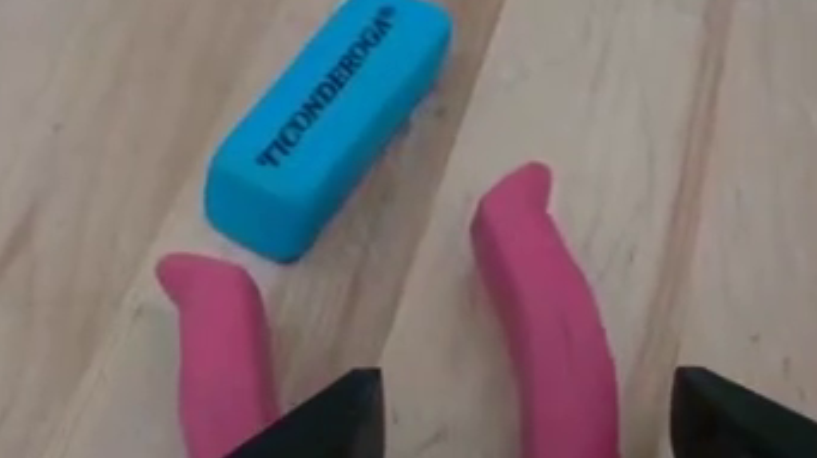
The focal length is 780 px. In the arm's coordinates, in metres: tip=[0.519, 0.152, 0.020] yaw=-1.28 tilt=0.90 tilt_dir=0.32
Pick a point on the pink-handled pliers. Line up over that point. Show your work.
Pink-handled pliers: pixel (549, 394)
Where the gripper would land: (525, 397)
Gap right in the picture ~ 0.003 m
Gap up in the picture ~ -0.002 m
Picture right, in the arm's axes = (cos(yaw), sin(yaw)) = (cos(-1.28), sin(-1.28)) = (0.287, -0.958)
Picture up, in the arm's axes = (-sin(yaw), cos(yaw)) = (0.958, 0.287)
Move = gap right * picture right + gap up * picture up = 0.003 * (0.287, -0.958) + (-0.002) * (0.958, 0.287) = (-0.001, -0.003) m
New position = tip + move = (0.519, 0.152) + (-0.001, -0.003) = (0.518, 0.149) m
Distance to move = sqrt((-0.001)**2 + (-0.003)**2) = 0.003 m
Lined up to begin with (within 0.02 m)? 0.003 < 0.02, so yes
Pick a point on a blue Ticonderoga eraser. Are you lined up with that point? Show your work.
Blue Ticonderoga eraser: pixel (331, 118)
Where the gripper would land: (525, 397)
Gap right in the picture ~ -0.030 m
Gap up in the picture ~ 0.046 m
Picture right, in the arm's axes = (cos(yaw), sin(yaw)) = (cos(-1.28), sin(-1.28)) = (0.287, -0.958)
Picture up, in the arm's axes = (-sin(yaw), cos(yaw)) = (0.958, 0.287)
Move = gap right * picture right + gap up * picture up = -0.030 * (0.287, -0.958) + 0.046 * (0.958, 0.287) = (0.035, 0.042) m
New position = tip + move = (0.519, 0.152) + (0.035, 0.042) = (0.554, 0.194) m
Distance to move = sqrt(0.035**2 + 0.042**2) = 0.055 m
Lined up (within 0.02 m)? 0.055 >= 0.02, so no
